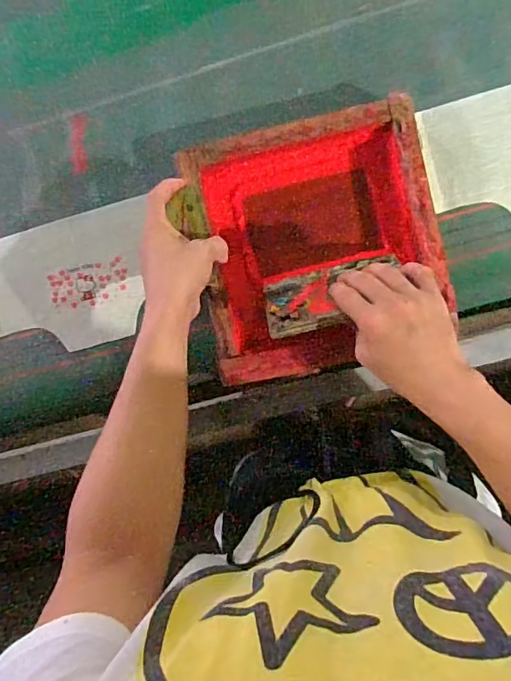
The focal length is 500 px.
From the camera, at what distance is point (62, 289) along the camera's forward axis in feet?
1.939

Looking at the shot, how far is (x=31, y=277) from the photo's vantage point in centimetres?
59.7

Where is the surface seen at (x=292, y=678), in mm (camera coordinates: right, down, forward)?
(18, 167, 248)

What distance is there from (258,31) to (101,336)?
399mm

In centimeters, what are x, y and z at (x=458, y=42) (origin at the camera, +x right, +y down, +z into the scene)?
(23.3, -34.3, 57.6)

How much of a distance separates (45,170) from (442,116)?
18.07 inches

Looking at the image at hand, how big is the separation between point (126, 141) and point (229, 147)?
0.136m

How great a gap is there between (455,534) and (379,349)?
15.8 centimetres

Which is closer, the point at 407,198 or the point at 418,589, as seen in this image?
the point at 418,589

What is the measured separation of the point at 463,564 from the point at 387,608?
0.247 feet

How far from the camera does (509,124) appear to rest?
54.5 cm

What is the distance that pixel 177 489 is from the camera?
450mm

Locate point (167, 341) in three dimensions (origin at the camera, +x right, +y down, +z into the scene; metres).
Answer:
(-0.080, 0.001, 0.456)

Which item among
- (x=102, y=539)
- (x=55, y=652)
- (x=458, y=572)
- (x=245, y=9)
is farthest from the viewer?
(x=245, y=9)

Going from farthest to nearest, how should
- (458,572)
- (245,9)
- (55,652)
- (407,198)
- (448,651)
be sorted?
(245,9), (407,198), (458,572), (55,652), (448,651)

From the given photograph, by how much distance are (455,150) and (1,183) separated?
0.524 m

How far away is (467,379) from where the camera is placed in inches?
17.11

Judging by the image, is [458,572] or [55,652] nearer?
[55,652]

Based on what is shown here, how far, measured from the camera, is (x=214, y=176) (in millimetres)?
537

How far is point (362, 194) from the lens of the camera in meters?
0.556

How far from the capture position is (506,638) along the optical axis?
0.851 feet

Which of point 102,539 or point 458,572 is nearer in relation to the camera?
point 458,572

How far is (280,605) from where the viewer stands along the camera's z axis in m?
0.295
